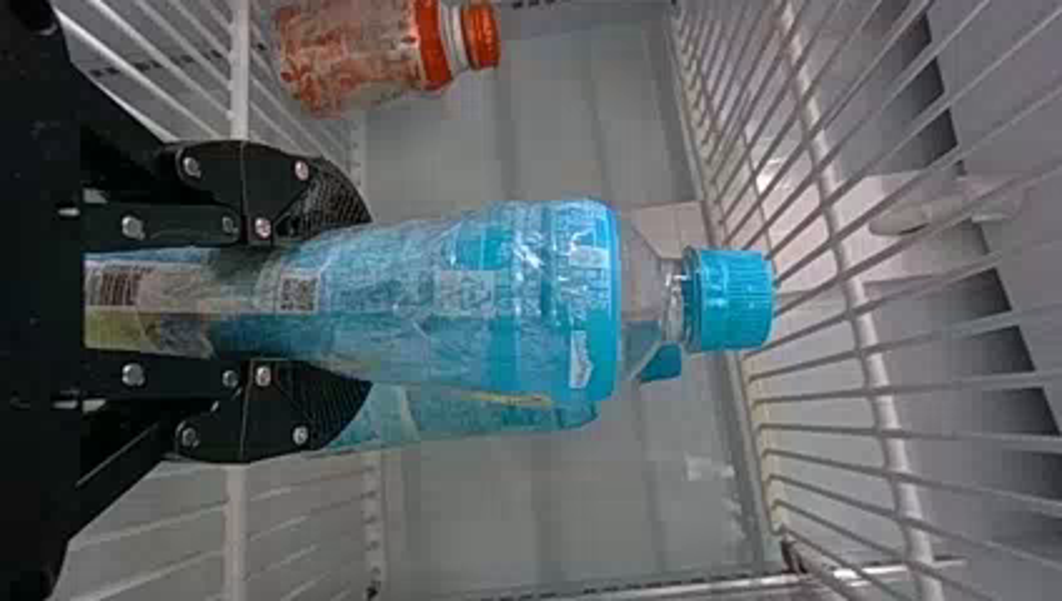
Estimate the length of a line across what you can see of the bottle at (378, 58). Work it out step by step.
True size ≈ 12.7 cm
Opposite edges: (276, 58), (499, 58)
Size in the image = 499 - 276 = 223 px
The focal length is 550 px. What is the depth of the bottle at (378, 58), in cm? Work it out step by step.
Distance = focal length · true size / size in the image = 550 · 12.7 / 223 = 31.3 cm
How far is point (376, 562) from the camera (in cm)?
37.8
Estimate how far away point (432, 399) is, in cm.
25.8
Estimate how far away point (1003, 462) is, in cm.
38.8
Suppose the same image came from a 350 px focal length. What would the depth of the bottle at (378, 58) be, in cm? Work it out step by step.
Distance = focal length · true size / size in the image = 350 · 12.7 / 223 = 19.9 cm
